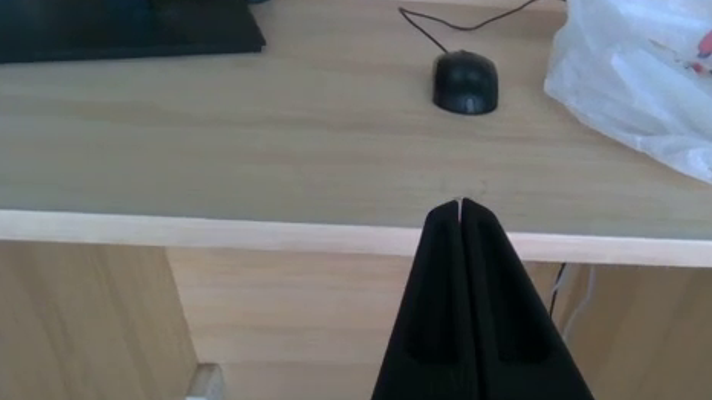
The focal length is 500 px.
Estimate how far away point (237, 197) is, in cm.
26.5
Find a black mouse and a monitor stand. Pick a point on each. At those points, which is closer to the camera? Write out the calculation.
Black mouse: pixel (466, 80), depth ≈ 37.4 cm
Monitor stand: pixel (116, 22), depth ≈ 44.7 cm
Comparison: 37.4 < 44.7
Answer: black mouse
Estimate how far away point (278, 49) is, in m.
0.457
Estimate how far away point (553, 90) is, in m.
0.381
